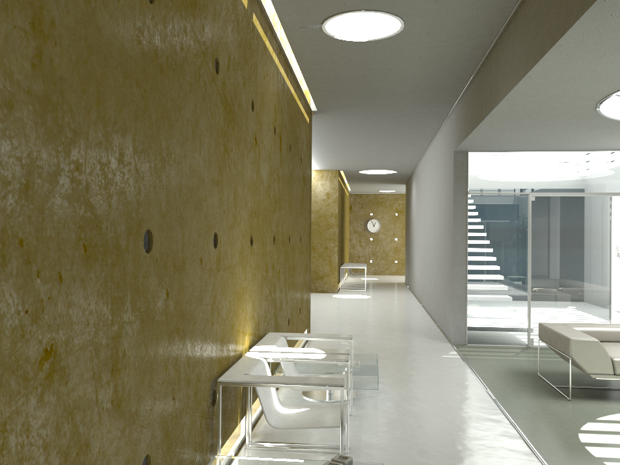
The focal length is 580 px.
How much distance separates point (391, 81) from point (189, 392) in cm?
490

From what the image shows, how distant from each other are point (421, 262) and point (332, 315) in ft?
10.5

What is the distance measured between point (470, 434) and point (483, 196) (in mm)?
4378

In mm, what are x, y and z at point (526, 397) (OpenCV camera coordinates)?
(2024, 1538, 5383)

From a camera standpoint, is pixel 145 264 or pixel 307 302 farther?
pixel 307 302

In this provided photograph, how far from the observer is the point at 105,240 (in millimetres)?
1929

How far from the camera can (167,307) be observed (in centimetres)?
252

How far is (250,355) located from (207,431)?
0.83 meters

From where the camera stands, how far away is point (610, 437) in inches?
169

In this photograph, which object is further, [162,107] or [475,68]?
[475,68]

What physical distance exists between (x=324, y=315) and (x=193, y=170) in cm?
832

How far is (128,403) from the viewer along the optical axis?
2.12 metres

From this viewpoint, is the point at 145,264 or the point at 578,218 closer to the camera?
the point at 145,264

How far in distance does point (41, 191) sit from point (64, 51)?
1.41 feet

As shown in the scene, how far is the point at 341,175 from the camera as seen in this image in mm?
16833

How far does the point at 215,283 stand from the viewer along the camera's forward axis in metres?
3.30

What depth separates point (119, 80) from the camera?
2.03m

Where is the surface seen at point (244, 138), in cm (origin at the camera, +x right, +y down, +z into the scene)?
(-46, -65, 402)

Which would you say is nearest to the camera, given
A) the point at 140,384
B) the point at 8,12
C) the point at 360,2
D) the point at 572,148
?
the point at 8,12

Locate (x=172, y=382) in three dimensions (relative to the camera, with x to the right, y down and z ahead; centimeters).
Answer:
(-62, 67, 258)

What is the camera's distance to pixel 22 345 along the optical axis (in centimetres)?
147

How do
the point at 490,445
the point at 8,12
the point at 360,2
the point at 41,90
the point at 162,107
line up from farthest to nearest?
1. the point at 360,2
2. the point at 490,445
3. the point at 162,107
4. the point at 41,90
5. the point at 8,12

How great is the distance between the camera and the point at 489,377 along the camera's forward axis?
6.14m
